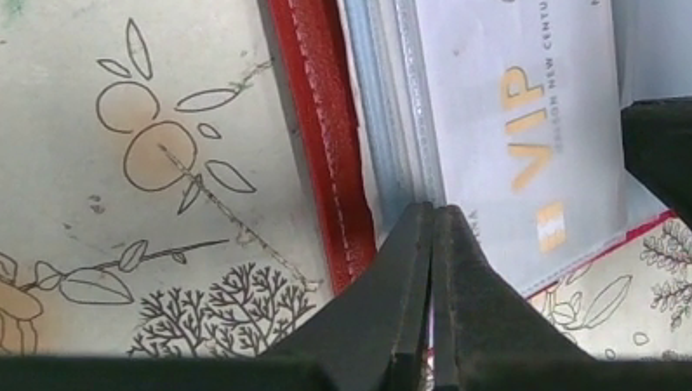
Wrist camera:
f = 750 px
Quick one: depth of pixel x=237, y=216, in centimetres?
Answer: 14.2 centimetres
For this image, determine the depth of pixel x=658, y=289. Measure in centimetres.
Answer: 20.9 centimetres
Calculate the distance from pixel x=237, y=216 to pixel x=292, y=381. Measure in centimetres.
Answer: 10.9 centimetres
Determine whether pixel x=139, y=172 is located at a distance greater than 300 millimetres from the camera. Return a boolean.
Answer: false
